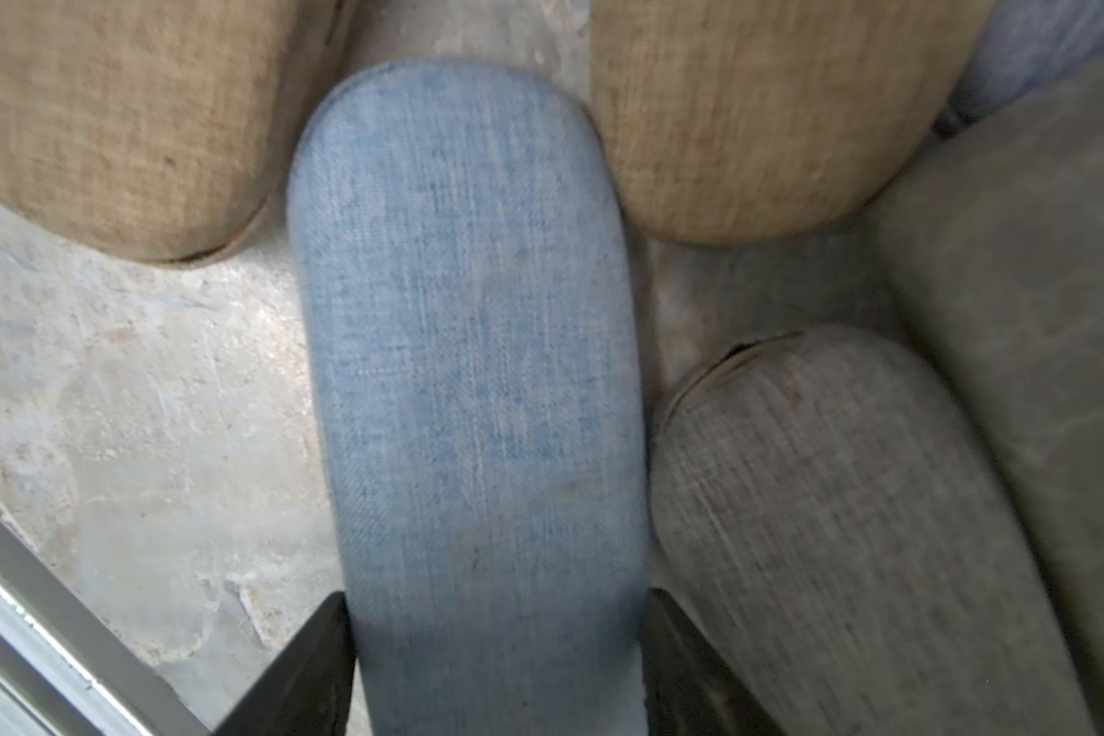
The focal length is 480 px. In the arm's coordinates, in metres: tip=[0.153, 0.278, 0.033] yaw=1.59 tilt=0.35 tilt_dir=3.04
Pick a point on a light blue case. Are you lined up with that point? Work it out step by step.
Light blue case: at (464, 329)
Going straight down, the gripper lands at: (493, 612)
Error right in the picture: about -0.005 m
Error up in the picture: about 0.053 m
Picture right, in the arm's axes = (cos(yaw), sin(yaw)) = (cos(1.59), sin(1.59)) = (-0.019, 1.000)
Picture up, in the arm's axes = (-sin(yaw), cos(yaw)) = (-1.000, -0.019)
Move = error right * picture right + error up * picture up = -0.005 * (-0.019, 1.000) + 0.053 * (-1.000, -0.019) = (-0.053, -0.006) m
Target = tip + move = (0.153, 0.278) + (-0.053, -0.006) = (0.100, 0.272) m
Distance to move = sqrt((-0.053)^2 + (-0.006)^2) = 0.053 m
Lined up (within 0.02 m)? 0.053 >= 0.02, so no
